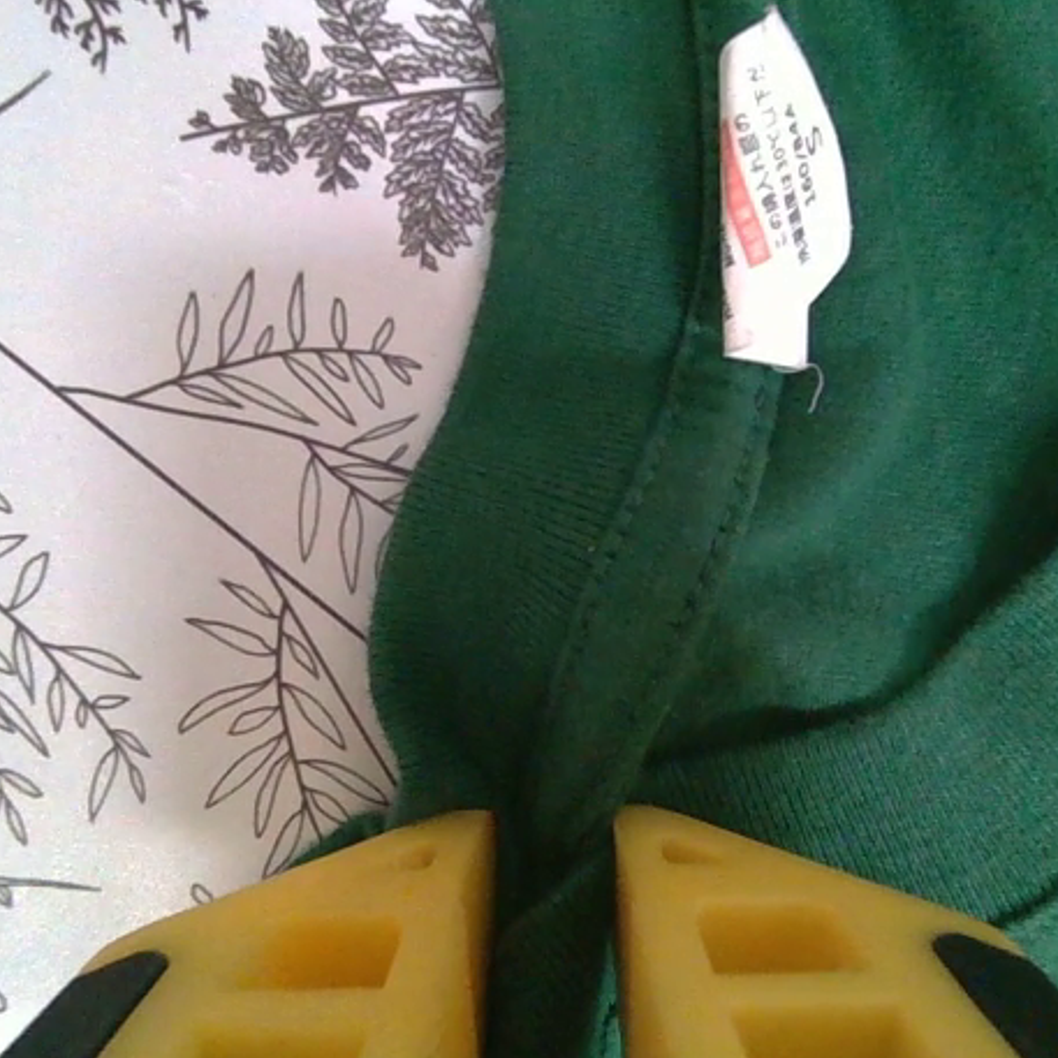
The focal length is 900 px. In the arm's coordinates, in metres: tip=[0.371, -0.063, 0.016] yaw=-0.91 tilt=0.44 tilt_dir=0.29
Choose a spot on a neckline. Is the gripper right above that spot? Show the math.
Neckline: pixel (582, 654)
Going straight down, the gripper lands at: (548, 845)
Gap right in the picture: about 0.002 m
Gap up in the picture: about 0.022 m
Picture right, in the arm's axes = (cos(yaw), sin(yaw)) = (cos(-0.91), sin(-0.91)) = (0.614, -0.790)
Picture up, in the arm's axes = (-sin(yaw), cos(yaw)) = (0.790, 0.614)
Move = gap right * picture right + gap up * picture up = 0.002 * (0.614, -0.790) + 0.022 * (0.790, 0.614) = (0.019, 0.012) m
Goal = tip + move = (0.371, -0.063) + (0.019, 0.012) = (0.390, -0.051) m
Length of the move = sqrt(0.019^2 + 0.012^2) = 0.022 m
Lined up (within 0.02 m)? 0.022 >= 0.02, so no
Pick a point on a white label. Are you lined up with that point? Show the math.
White label: pixel (776, 190)
Going straight down, the gripper lands at: (548, 845)
Gap right in the picture: about 0.021 m
Gap up in the picture: about 0.065 m
Picture right, in the arm's axes = (cos(yaw), sin(yaw)) = (cos(-0.91), sin(-0.91)) = (0.614, -0.790)
Picture up, in the arm's axes = (-sin(yaw), cos(yaw)) = (0.790, 0.614)
Move = gap right * picture right + gap up * picture up = 0.021 * (0.614, -0.790) + 0.065 * (0.790, 0.614) = (0.064, 0.023) m
Goal = tip + move = (0.371, -0.063) + (0.064, 0.023) = (0.435, -0.040) m
Length of the move = sqrt(0.064^2 + 0.023^2) = 0.068 m
Lined up (within 0.02 m)? 0.068 >= 0.02, so no
